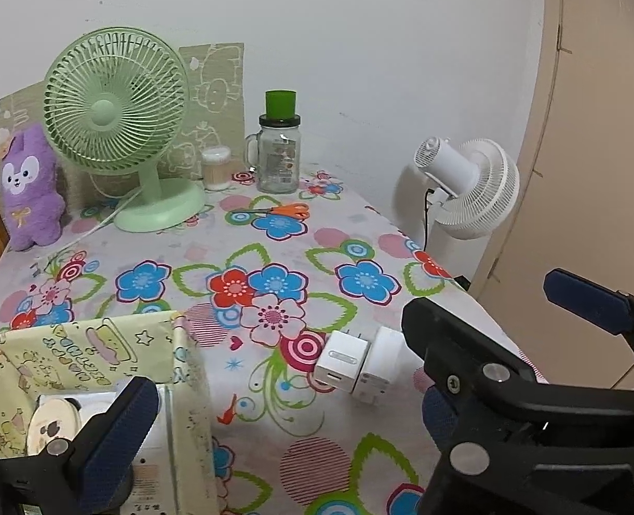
[request] From the camera's point of view, which is nearer: pixel <256, 78> or pixel <287, 306>? Reply in plain English.
[reply] Going with pixel <287, 306>.
[request] Looking at this photo, is pixel <208, 347> farther from the camera than pixel <413, 477>? Return a boolean.
[reply] true
[request] Distance from pixel <287, 306> to pixel <426, 484>? Reply in plain English.
[reply] 23.7 centimeters or so.
[request] Pixel <143, 502> vs pixel <426, 484>: is the first one farther from the camera? Return a boolean.
[reply] false
[request] What's the depth of pixel <166, 437> in this frame? Reply in plain English.
[reply] About 19.1 centimeters from the camera.
[request] Pixel <413, 477> to pixel <143, 502>, how far? Reply in plain English.
[reply] Roughly 21.0 centimeters in a straight line.
